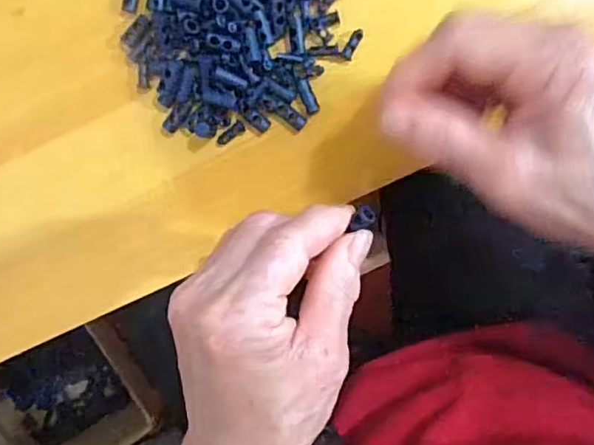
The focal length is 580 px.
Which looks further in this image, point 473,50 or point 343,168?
point 343,168

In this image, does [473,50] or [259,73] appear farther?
[259,73]

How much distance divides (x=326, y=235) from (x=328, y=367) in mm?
52

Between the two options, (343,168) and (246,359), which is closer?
(246,359)

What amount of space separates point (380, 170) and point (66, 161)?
0.586ft

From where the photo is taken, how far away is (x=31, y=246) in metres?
0.350

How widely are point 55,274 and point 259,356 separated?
19.6cm

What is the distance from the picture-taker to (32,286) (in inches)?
13.94

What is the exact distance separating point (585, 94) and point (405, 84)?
2.63 inches

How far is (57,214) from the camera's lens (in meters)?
0.346

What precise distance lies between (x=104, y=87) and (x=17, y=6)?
6.2cm

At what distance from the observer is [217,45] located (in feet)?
1.005

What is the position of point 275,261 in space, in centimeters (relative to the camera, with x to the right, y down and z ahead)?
(-0.7, 1.5, 21.5)

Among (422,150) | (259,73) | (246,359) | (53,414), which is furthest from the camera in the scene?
(53,414)

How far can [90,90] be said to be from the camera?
0.326 m

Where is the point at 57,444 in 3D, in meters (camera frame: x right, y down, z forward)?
(-0.360, 0.337, 0.882)

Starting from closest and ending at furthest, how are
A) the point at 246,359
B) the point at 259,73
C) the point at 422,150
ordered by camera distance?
the point at 246,359
the point at 422,150
the point at 259,73

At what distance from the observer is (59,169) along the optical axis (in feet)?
1.114

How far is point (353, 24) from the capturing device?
309 millimetres

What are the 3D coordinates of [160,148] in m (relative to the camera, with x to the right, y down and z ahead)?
(-0.076, -0.041, 0.329)

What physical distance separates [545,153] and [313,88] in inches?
5.38

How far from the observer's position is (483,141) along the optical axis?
22.8 cm

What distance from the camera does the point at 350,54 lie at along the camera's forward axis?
31.1 cm
